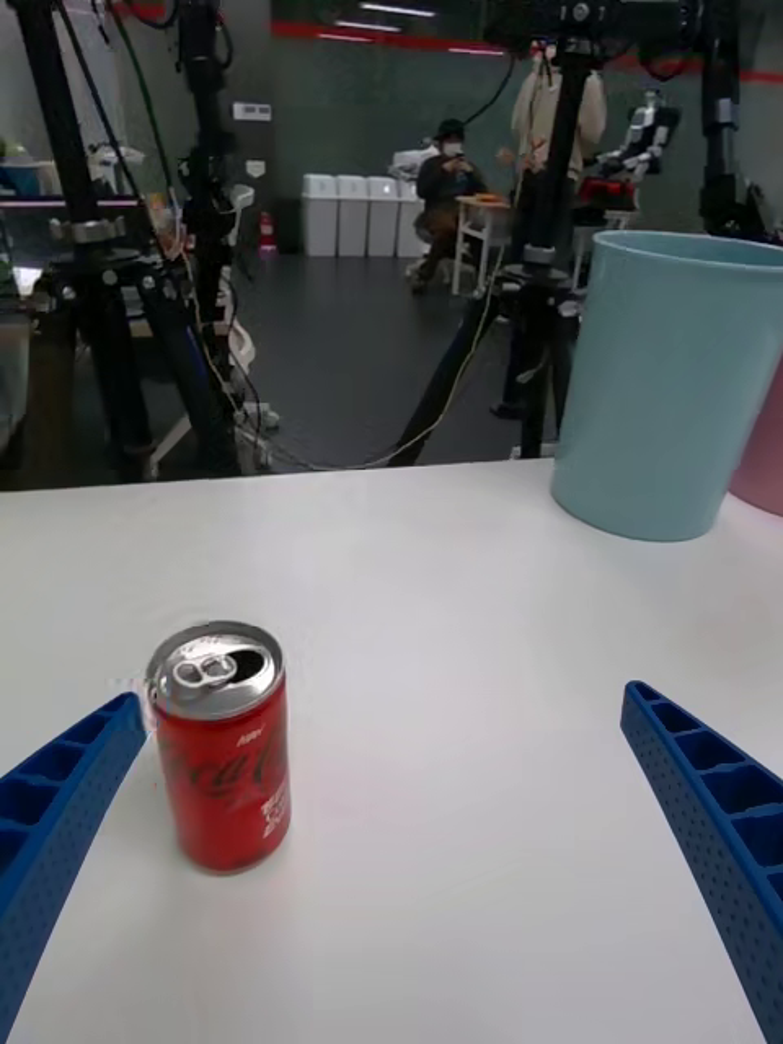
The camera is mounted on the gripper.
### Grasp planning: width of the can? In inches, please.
2.0

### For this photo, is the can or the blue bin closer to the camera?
can

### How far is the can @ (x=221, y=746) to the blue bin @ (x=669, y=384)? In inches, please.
15.8

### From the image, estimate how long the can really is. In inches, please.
4.3

